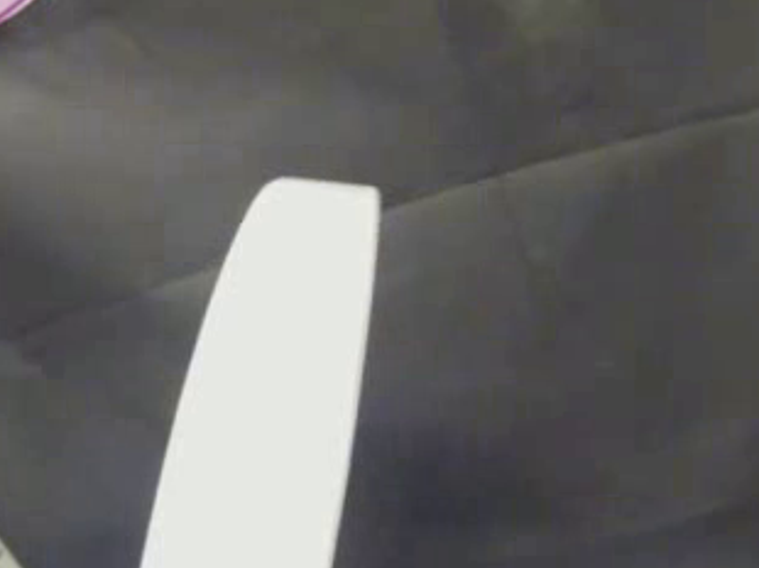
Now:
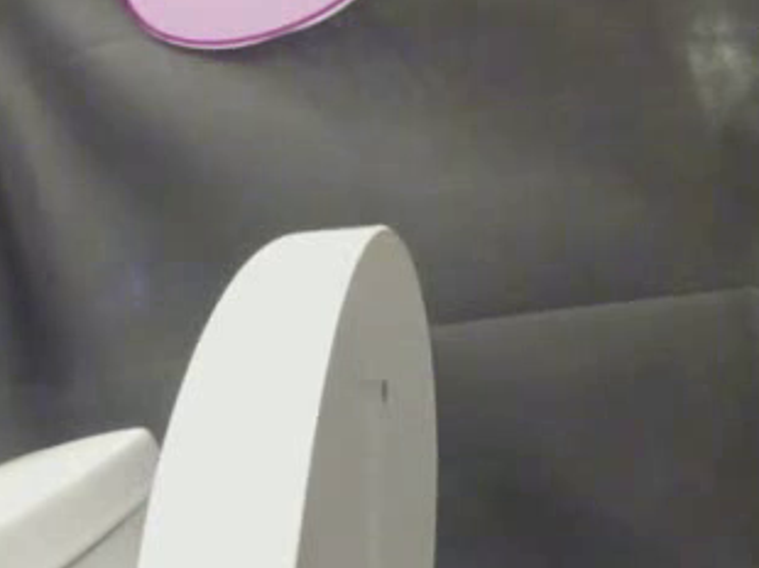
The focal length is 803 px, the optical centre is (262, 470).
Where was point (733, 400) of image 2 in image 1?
[512, 289]
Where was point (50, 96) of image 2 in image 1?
out of view
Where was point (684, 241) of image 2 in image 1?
[424, 142]
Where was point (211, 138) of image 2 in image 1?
out of view
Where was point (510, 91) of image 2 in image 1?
[220, 32]
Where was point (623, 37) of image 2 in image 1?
out of view
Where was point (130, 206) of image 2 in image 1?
out of view
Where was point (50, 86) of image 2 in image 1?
out of view
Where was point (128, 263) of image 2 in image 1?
out of view
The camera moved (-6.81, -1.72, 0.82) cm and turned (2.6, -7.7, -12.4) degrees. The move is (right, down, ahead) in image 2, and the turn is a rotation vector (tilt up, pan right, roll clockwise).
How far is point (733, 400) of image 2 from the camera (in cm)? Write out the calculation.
Same point in image 1: (512, 289)
Lens distortion: too large to triangulate
Depth by eye ≈ 52.9 cm
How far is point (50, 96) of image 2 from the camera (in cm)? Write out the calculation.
Same point in image 1: out of view, so can't triangulate
Depth by eye ≈ 64.2 cm
